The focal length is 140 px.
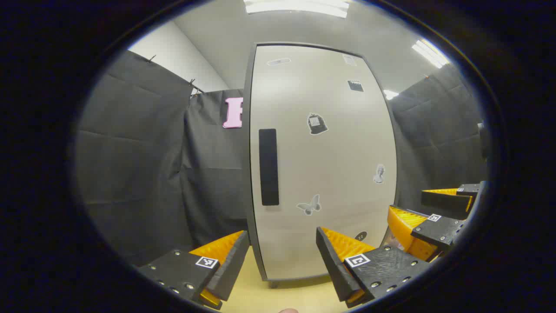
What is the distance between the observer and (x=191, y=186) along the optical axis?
85.7 centimetres

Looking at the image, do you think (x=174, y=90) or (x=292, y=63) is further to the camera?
(x=174, y=90)

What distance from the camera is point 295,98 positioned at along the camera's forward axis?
0.902 ft

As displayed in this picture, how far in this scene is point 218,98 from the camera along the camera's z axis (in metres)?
1.113

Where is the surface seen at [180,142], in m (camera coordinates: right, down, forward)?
(-0.769, -0.144, 0.903)

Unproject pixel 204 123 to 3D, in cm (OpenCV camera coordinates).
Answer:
(-61.2, -33.2, 100.9)

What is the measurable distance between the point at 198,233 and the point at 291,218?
3.243ft

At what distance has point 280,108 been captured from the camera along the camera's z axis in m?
0.272

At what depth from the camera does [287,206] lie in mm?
257

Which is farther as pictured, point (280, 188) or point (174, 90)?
point (174, 90)

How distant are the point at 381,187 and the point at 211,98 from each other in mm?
1402

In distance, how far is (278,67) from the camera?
0.284 m

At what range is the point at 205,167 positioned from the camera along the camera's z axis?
920mm

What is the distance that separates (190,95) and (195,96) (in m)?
0.059

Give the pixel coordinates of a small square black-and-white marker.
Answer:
(357,260)

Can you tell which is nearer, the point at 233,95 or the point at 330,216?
the point at 330,216

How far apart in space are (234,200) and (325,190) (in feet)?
2.632

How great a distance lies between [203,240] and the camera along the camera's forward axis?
0.796m
